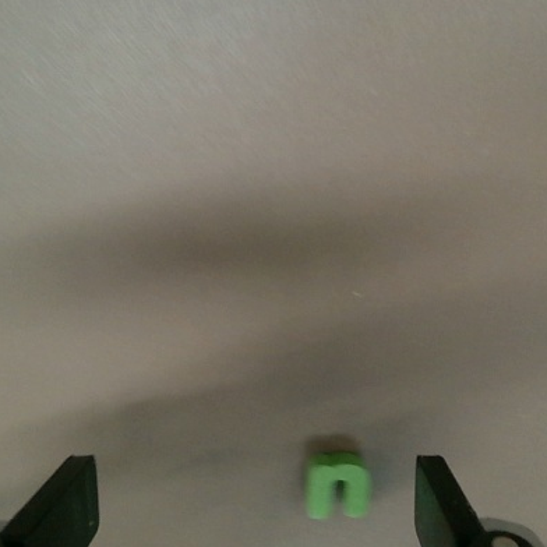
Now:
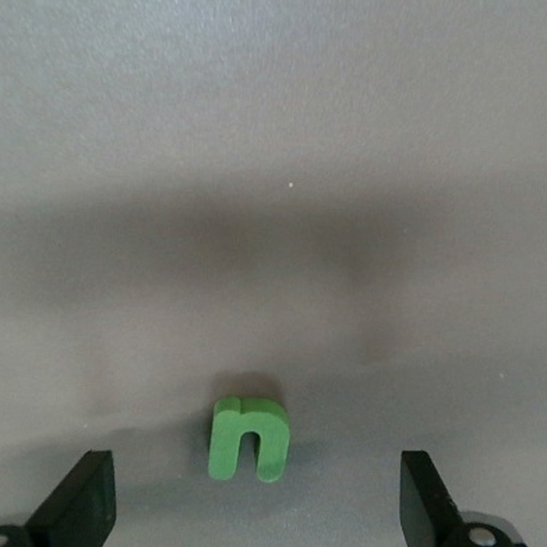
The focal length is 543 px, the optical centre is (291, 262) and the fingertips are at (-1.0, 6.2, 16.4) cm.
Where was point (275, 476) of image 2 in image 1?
[359, 512]
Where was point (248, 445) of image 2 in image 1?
[334, 488]
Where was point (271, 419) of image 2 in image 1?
[354, 469]
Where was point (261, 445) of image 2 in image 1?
[347, 489]
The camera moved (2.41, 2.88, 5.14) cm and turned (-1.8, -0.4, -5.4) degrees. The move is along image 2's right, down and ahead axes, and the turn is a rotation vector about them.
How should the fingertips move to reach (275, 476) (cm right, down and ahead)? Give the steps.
Match in image 1: (359, 512)
Lens distortion: small
With the camera's turn undone = (359, 512) rotated by (1.8, 0.4, 5.4) degrees = (339, 497)
Shift in x = 339 − 275 = 64 px
Pixels from centre = 339 − 291 = 48 px
Depth = (focal length × move right − pixels from centre × move ahead) / shift = (543 × 2.41 − 48 × 5.14) / 64 = (1308.63 − 246.72) / 64 = 1061.91 / 64 = 16.6 cm
Right of the camera = (x − centre x) × depth / focal length = (275 − 291) × 16.6 / 543 = -0.5 cm
Down from the camera = (y − centre y) × depth / focal length = (476 − 262) × 16.6 / 543 = 6.5 cm
From the fingertips = (right, down, depth) − fingertips = (-0.5, 6.5, 16.6) − (-1.0, 6.2, 16.4) = (0.5, 0.3, 0.2) cm
Between the fingers? yes
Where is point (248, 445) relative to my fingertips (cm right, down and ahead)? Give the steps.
Match in image 1: (334, 488)
Lens distortion: small
With the camera's turn undone = (334, 488) rotated by (1.8, 0.4, 5.4) degrees = (317, 472)
Shift in x = 317 − 248 = 69 px
Pixels from centre = 317 − 291 = 26 px
Depth = (focal length × move right − pixels from centre × move ahead) / shift = (543 × 2.41 − 26 × 5.14) / 69 = (1308.63 − 133.64) / 69 = 1174.99 / 69 = 17.0 cm
Right of the camera = (x − centre x) × depth / focal length = (248 − 291) × 17.0 / 543 = -1.3 cm
Down from the camera = (y − centre y) × depth / focal length = (445 − 262) × 17.0 / 543 = 5.7 cm
From the fingertips = (right, down, depth) − fingertips = (-1.3, 5.7, 17.0) − (-1.0, 6.2, 16.4) = (-0.3, -0.5, 0.6) cm
Between the fingers? maybe
